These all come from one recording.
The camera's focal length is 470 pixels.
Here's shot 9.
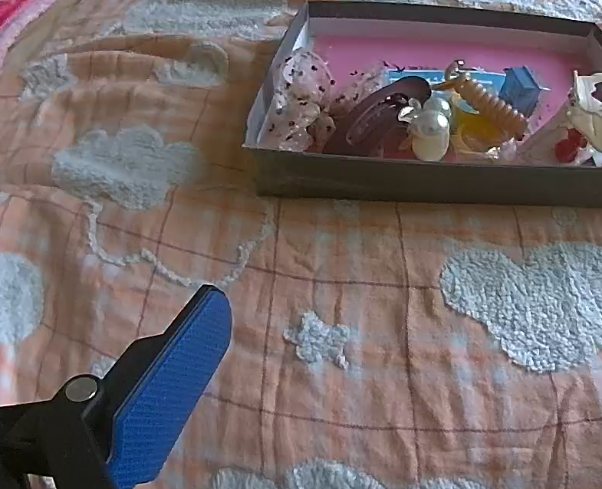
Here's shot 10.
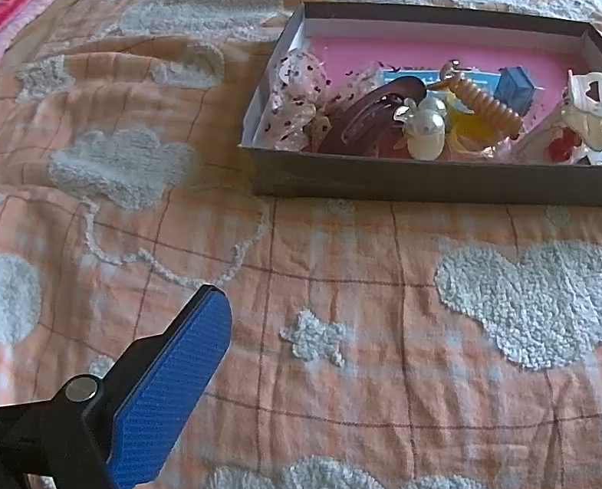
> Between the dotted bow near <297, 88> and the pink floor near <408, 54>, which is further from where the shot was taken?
The pink floor
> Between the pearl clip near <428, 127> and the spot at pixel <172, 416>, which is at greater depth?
The pearl clip near <428, 127>
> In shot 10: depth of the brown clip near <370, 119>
31.7 centimetres
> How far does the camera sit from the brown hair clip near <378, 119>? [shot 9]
31.5 centimetres
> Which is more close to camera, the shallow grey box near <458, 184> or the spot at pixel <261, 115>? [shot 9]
The shallow grey box near <458, 184>
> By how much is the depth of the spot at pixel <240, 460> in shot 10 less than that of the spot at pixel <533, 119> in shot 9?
10.9 centimetres
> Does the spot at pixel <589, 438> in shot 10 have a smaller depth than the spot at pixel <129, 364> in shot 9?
No
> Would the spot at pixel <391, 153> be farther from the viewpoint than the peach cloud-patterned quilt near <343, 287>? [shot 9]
Yes
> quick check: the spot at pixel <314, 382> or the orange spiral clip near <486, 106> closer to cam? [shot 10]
The spot at pixel <314, 382>
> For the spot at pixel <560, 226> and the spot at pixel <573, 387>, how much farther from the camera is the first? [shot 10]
6.1 centimetres
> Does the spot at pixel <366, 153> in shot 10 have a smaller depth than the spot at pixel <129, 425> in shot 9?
No
